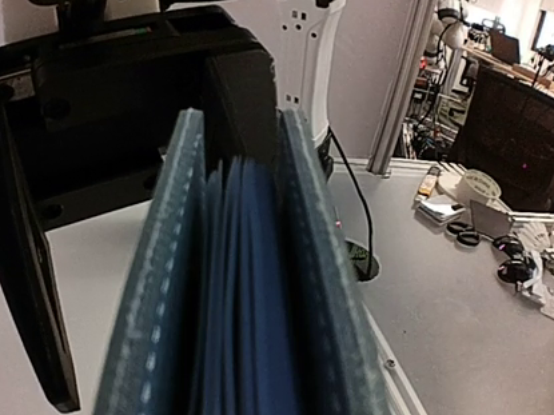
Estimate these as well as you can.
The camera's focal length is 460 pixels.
Depth ordering question: pixel (434, 107) in front of pixel (42, 352) relative to the camera? Answer yes or no.

no

Pixel (315, 86) vs pixel (18, 388): is the first one nearer the camera? Answer yes or no.

no

Could you estimate how far pixel (382, 148) is from the camera?

approx. 87.9 centimetres

Please report the distance between the lens and pixel (513, 143).

approx. 182.1 centimetres

From where this photo was taken, how far away is pixel (407, 336)?

approx. 51.7 centimetres

How far from pixel (513, 143) is pixel (382, 148)?

approx. 127.0 centimetres

